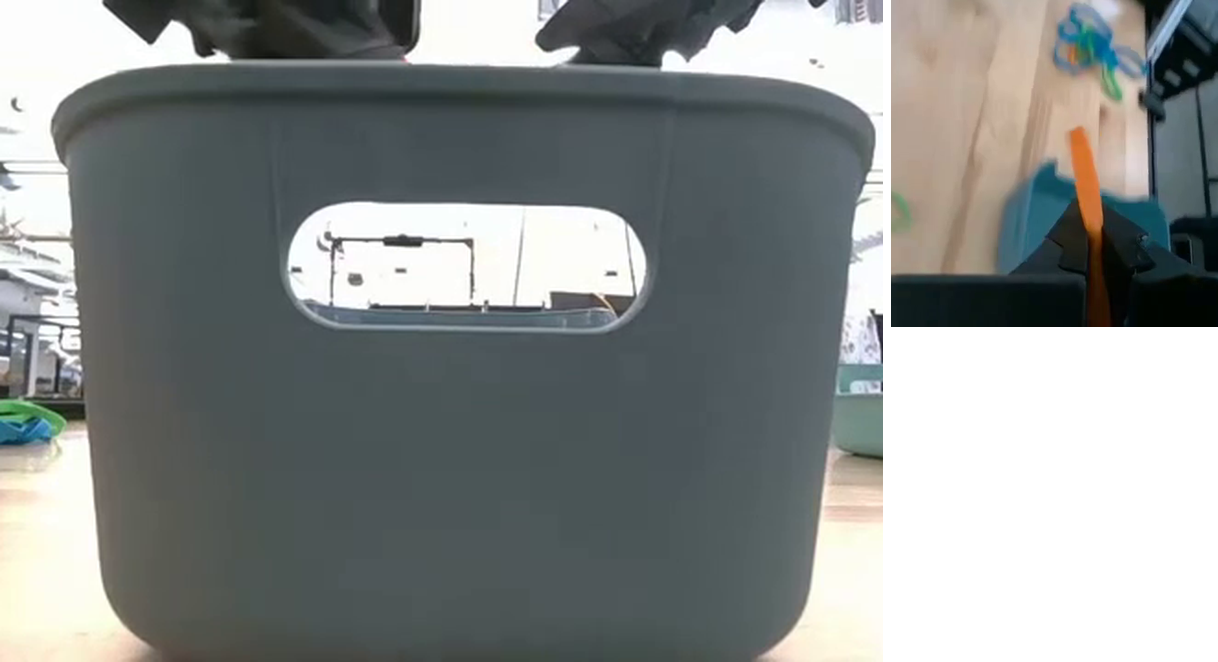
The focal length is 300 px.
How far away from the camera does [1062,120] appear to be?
320mm

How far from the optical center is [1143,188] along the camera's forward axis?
0.370 m

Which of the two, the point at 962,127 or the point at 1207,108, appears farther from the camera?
the point at 1207,108

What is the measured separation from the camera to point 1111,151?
353 mm

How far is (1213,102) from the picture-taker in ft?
8.645

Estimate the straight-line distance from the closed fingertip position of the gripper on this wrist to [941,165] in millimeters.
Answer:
158

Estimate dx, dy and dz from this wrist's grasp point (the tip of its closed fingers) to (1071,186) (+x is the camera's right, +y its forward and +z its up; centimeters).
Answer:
(0.3, 15.0, 0.0)

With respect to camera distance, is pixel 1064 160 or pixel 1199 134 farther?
pixel 1199 134

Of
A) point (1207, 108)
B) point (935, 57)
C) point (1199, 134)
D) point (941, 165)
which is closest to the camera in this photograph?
point (941, 165)

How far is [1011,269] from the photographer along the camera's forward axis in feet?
0.633

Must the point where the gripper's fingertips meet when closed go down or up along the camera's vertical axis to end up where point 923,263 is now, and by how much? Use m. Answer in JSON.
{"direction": "down", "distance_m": 0.049}

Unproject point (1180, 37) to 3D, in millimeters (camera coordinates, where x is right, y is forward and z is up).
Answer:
(239, 555, 239)

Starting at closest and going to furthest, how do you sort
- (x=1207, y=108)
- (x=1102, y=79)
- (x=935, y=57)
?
(x=935, y=57)
(x=1102, y=79)
(x=1207, y=108)

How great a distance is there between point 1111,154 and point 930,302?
327 mm

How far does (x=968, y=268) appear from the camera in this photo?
0.220 m

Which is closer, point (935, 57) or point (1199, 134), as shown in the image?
point (935, 57)

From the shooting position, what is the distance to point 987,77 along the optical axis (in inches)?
10.97

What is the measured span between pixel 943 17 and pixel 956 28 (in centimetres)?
1.3

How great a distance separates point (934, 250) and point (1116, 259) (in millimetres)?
178

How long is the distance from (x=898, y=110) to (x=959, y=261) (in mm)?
122

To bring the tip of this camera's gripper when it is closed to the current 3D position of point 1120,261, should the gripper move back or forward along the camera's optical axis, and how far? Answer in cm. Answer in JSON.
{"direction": "back", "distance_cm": 4.4}

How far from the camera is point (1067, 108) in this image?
12.98 inches

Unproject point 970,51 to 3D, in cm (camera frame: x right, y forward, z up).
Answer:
(-7.8, 27.6, 10.5)

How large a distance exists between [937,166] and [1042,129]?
0.367ft

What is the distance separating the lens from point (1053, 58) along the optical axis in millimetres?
339

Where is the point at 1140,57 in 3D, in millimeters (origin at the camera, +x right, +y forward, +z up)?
(133, 455, 164)
